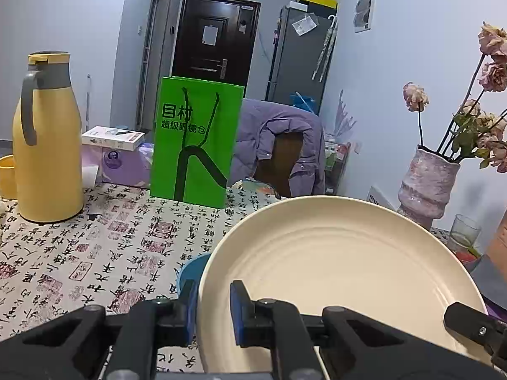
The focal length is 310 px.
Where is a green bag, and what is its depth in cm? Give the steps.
Location: (196, 112)
Endpoints: (183, 201), (203, 80)
Span in pixels = √((203 − 183)² + (201 − 80)²) = 123 px
True span ≈ 26.9 cm
Depth = focal length × true span / span in pixels = 310 × 26.9 / 123 = 67.8 cm
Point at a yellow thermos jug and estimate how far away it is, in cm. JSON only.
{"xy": [48, 123], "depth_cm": 46.1}
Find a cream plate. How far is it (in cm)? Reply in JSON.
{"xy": [313, 253], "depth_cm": 20.3}
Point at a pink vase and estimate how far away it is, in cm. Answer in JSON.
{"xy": [426, 185], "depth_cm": 60.1}
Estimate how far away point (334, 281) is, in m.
0.192
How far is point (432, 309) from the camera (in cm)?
16.9
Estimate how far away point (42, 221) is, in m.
0.529
